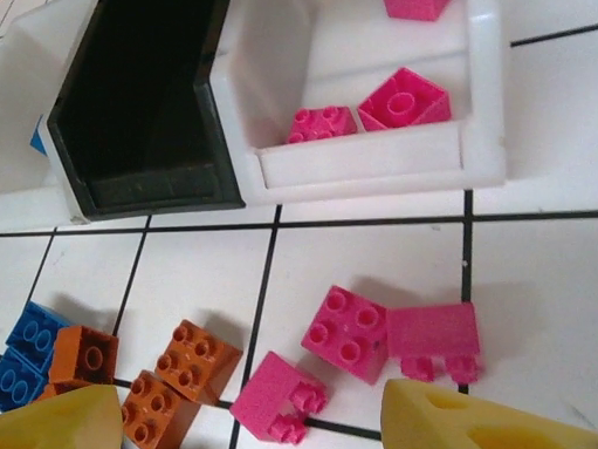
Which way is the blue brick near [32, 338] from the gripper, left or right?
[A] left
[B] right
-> A
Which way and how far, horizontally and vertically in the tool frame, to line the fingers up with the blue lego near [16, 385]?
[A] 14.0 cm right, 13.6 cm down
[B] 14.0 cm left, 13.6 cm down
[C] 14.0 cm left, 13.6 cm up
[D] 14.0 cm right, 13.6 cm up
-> B
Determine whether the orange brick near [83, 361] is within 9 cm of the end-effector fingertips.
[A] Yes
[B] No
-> B
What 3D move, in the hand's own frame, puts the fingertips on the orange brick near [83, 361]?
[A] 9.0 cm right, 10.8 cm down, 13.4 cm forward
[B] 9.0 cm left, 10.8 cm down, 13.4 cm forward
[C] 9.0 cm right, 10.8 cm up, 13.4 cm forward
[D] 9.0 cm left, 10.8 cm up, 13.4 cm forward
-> B
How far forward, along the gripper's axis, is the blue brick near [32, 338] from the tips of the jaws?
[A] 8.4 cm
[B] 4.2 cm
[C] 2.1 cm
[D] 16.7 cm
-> D
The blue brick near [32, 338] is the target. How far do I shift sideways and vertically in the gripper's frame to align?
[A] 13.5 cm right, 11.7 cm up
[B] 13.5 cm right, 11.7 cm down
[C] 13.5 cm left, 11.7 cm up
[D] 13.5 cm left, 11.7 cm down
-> D
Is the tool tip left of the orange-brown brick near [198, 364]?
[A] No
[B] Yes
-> A
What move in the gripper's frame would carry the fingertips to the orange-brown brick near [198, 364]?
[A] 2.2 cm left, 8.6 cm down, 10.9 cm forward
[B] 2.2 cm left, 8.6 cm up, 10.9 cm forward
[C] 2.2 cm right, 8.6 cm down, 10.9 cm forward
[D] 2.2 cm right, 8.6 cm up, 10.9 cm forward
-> A
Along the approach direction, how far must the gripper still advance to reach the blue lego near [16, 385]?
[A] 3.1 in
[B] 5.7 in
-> B
